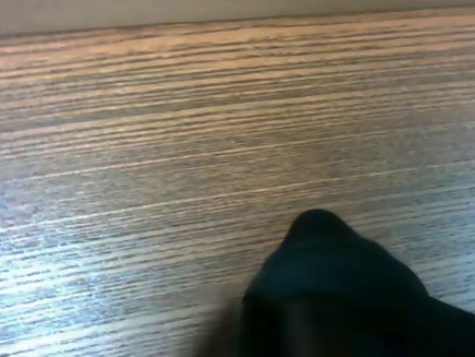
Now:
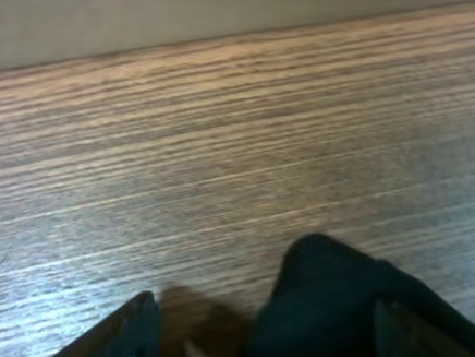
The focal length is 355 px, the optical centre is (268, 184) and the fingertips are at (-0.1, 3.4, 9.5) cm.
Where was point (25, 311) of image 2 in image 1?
[55, 258]
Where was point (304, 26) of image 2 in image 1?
[316, 16]
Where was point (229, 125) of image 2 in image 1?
[244, 102]
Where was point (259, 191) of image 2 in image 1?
[269, 164]
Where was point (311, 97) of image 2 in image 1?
[319, 83]
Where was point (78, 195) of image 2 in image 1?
[105, 157]
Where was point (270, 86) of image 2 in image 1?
[283, 70]
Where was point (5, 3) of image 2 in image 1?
out of view
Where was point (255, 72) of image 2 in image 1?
[270, 55]
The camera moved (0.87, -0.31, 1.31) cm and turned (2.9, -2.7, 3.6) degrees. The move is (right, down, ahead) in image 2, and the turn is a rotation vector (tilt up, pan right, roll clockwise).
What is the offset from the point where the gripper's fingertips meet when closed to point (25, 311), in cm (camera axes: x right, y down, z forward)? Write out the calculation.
Match in image 1: (55, 258)
Lens distortion: small
Corrected for the turn = (55, 258) rotated by (-2.9, 2.7, -3.6) degrees = (80, 287)
Parallax in x = 80 − 25 = 55 px
Pixels from centre = 80 − 268 = -188 px
Depth = (focal length × move right − pixels from centre × move ahead) / parallax = (355 × 0.87 − (-188) × 1.31) / 55 = (308.85 − (-246.28)) / 55 = 555.13 / 55 = 10.1 cm
Right of the camera = (x − centre x) × depth / focal length = (25 − 268) × 10.1 / 355 = -6.9 cm
Down from the camera = (y − centre y) × depth / focal length = (311 − 184) × 10.1 / 355 = 3.6 cm
From the fingertips = (right, down, depth) − fingertips = (-6.9, 3.6, 10.1) − (-0.1, 3.4, 9.5) = (-6.8, 0.2, 0.6) cm
Is that point where the fingertips would close? no
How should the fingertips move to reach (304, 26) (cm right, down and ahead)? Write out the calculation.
Match in image 1: (316, 16)
Lens distortion: small
Corrected for the turn = (316, 16) rotated by (-2.9, 2.7, -3.6) degrees = (322, 33)
Parallax in x = 322 − 304 = 18 px
Pixels from centre = 322 − 268 = 54 px
Depth = (focal length × move right − pixels from centre × move ahead) / parallax = (355 × 0.87 − 54 × 1.31) / 18 = (308.85 − 70.74) / 18 = 238.11 / 18 = 13.2 cm
Right of the camera = (x − centre x) × depth / focal length = (304 − 268) × 13.2 / 355 = 1.3 cm
Down from the camera = (y − centre y) × depth / focal length = (26 − 184) × 13.2 / 355 = -5.9 cm
From the fingertips = (right, down, depth) − fingertips = (1.3, -5.9, 13.2) − (-0.1, 3.4, 9.5) = (1.4, -9.3, 3.7) cm
Is that point where the fingertips would close? no
